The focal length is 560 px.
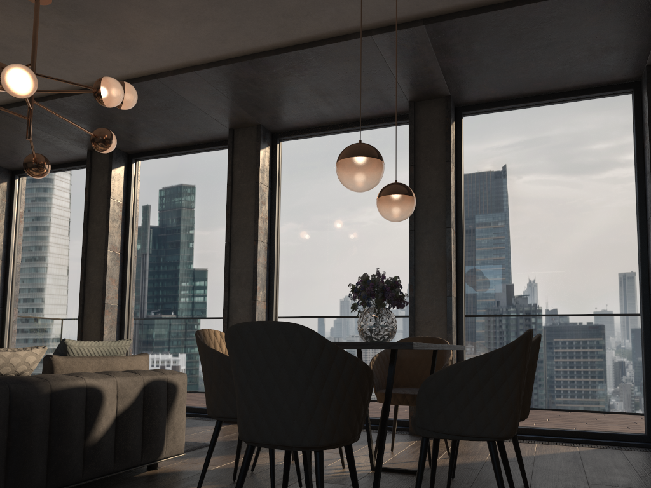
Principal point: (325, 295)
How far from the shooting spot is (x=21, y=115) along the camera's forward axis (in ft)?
11.7

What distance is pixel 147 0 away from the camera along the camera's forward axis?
378 centimetres

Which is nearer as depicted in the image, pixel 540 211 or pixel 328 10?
pixel 328 10

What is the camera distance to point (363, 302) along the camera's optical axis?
2975 mm

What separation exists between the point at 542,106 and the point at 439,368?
2.69 meters

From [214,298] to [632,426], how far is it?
4122mm

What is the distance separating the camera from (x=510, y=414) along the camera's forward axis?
7.31ft

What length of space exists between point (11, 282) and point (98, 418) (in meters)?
5.38

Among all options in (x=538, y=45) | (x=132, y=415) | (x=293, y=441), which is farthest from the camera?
(x=538, y=45)

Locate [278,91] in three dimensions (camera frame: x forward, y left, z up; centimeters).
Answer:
(498, 42, 181)

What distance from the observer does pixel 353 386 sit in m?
2.04

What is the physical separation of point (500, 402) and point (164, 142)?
5.21 meters

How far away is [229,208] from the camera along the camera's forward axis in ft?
18.9

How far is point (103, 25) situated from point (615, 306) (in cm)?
454

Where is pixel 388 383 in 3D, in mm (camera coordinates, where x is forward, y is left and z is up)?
(2469, -275, -387)

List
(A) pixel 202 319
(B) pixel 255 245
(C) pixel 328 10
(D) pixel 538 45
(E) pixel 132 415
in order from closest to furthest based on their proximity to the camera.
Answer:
(E) pixel 132 415
(C) pixel 328 10
(D) pixel 538 45
(B) pixel 255 245
(A) pixel 202 319

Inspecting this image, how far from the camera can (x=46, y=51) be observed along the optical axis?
4.45m

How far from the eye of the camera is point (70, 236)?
6.94 metres

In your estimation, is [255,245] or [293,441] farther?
[255,245]

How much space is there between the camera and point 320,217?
570cm

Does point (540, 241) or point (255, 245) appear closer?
point (540, 241)

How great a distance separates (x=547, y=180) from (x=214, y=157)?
3492mm

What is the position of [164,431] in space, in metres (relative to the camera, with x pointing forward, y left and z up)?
(3.30, 0.94, -0.80)
